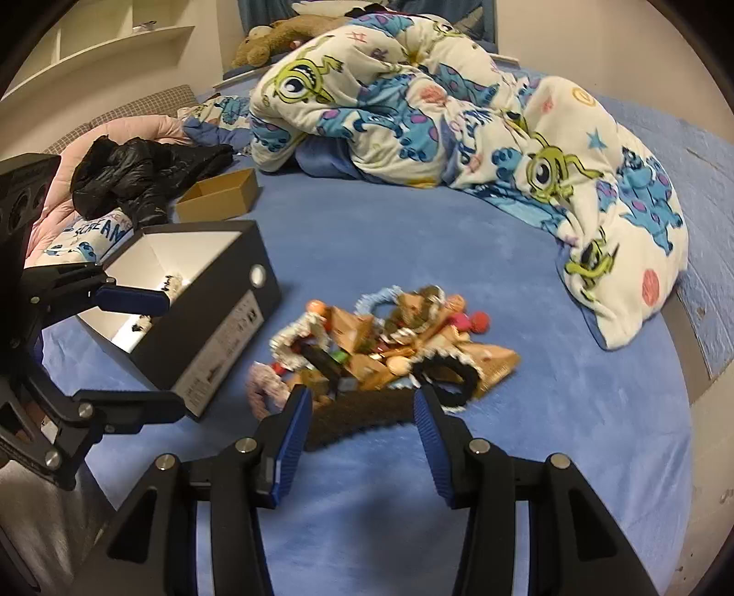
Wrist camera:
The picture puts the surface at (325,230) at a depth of 51.3 cm.
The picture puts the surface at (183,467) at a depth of 6.5 cm.
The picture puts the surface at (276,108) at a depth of 55.2 cm.
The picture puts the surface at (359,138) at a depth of 58.0 cm.
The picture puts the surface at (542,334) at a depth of 29.1 cm.
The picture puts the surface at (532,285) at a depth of 35.3 cm.
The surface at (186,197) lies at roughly 63.2 cm from the camera.
